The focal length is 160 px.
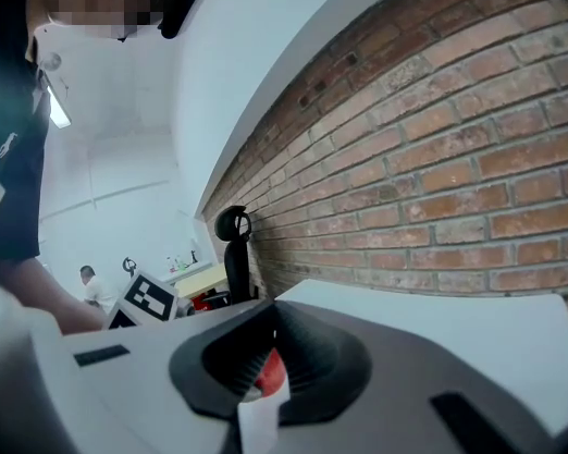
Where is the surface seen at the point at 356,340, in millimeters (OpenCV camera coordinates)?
(32, 51, 62)

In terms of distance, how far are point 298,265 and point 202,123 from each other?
37.27 inches

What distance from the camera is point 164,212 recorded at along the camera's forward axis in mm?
1959

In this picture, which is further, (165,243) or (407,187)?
(165,243)

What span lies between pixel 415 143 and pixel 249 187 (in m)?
0.76

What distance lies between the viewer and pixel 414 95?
22.3 centimetres

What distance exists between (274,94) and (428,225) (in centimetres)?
55.6

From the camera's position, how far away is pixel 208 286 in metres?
1.04

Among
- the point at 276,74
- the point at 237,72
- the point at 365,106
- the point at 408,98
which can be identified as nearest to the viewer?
the point at 408,98

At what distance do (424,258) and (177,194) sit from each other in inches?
102.97

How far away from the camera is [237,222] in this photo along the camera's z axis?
821 millimetres

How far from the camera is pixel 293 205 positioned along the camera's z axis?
62.7cm

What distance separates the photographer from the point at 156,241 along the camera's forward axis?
1848mm

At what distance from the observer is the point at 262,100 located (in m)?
0.44

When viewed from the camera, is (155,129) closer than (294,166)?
No

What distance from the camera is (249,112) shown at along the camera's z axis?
1.594ft

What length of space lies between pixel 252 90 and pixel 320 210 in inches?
16.86

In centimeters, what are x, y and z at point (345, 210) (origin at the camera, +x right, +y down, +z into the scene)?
(17.7, -4.6, 45.4)

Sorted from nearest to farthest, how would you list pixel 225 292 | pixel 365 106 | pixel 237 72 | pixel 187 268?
pixel 365 106
pixel 237 72
pixel 225 292
pixel 187 268

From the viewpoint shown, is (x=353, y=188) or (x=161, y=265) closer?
(x=353, y=188)

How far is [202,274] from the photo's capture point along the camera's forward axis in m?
1.38

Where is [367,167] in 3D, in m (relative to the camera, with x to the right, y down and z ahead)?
(0.205, -0.147, 0.365)

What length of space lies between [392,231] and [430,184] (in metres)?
0.14
